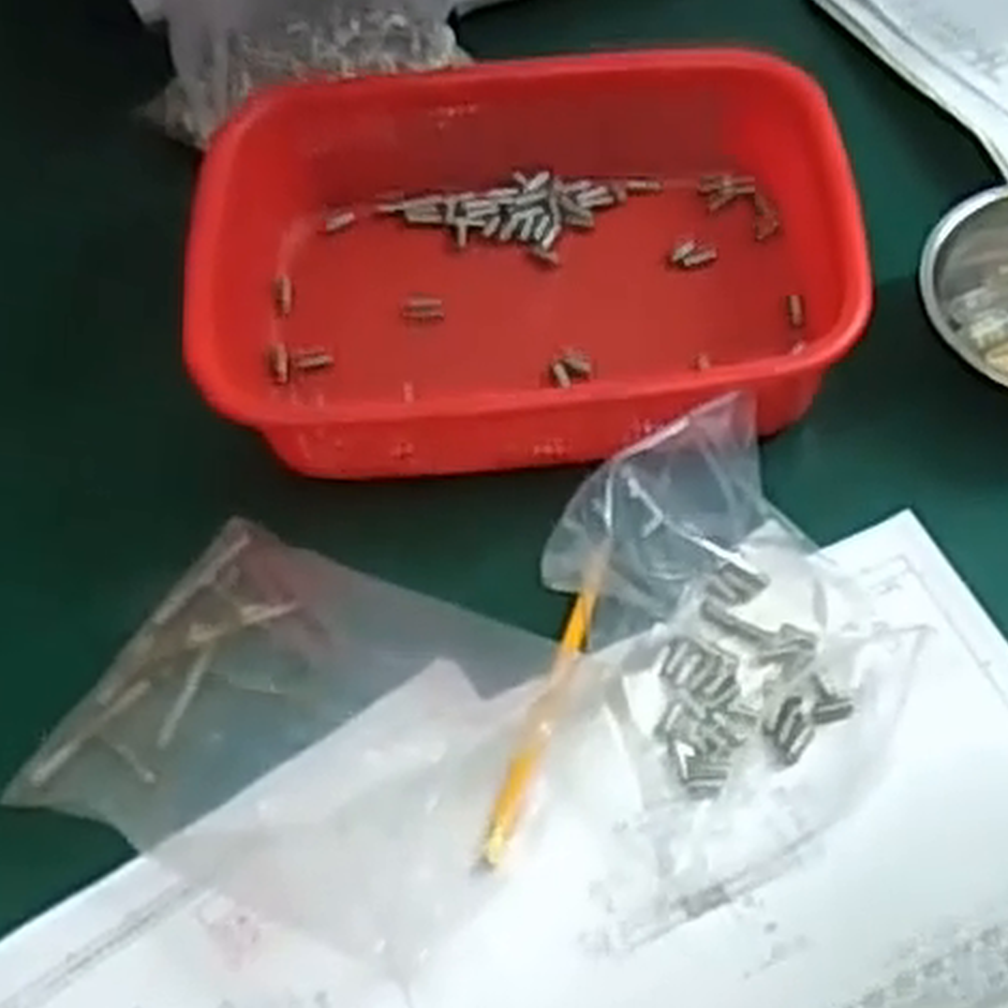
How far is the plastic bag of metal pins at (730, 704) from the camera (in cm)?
59.1
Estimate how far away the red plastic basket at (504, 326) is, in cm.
71.4
